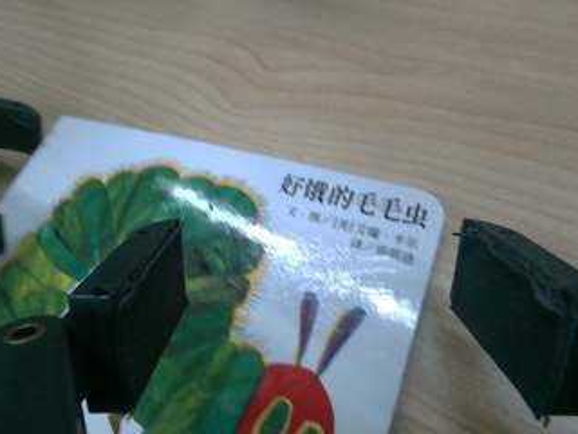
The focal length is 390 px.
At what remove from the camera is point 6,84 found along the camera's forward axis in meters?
0.24

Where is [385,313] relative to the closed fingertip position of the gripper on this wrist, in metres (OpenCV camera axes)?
(0.023, 0.022, 0.011)

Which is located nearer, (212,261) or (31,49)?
(212,261)

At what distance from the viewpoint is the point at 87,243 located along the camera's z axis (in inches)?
6.27

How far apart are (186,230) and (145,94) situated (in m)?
0.09

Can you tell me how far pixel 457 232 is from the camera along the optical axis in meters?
0.13

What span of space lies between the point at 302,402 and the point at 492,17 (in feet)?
0.57

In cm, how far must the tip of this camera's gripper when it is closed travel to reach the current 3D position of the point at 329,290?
2.5

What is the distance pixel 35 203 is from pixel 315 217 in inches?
5.06

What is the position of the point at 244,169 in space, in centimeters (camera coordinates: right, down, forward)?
(-1.9, -2.0, 16.4)

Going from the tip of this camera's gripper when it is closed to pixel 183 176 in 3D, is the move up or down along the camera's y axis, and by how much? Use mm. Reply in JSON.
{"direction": "up", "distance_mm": 26}

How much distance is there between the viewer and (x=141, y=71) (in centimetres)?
21.4

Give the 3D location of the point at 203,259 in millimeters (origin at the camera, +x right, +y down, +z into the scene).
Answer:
(-32, 16, 145)

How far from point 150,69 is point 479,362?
0.673 feet

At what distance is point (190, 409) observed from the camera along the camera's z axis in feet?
0.39

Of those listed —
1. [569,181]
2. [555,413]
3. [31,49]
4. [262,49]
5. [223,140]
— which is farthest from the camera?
[31,49]

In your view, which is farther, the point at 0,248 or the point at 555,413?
the point at 0,248

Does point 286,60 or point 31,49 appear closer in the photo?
point 286,60

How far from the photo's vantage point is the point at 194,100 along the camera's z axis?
0.632 feet

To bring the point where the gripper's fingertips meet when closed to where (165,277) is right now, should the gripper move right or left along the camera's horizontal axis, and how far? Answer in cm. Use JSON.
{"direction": "left", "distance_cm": 3.5}

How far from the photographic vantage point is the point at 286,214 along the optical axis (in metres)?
0.15

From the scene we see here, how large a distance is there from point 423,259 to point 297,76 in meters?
0.10

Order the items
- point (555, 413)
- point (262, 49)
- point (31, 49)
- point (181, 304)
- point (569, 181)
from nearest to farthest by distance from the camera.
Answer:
point (555, 413), point (181, 304), point (569, 181), point (262, 49), point (31, 49)

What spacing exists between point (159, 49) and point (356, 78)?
11.7 centimetres

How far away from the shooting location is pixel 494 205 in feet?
0.44

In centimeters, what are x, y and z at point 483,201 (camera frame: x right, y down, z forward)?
(6.7, -0.5, 13.6)

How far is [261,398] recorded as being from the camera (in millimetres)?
118
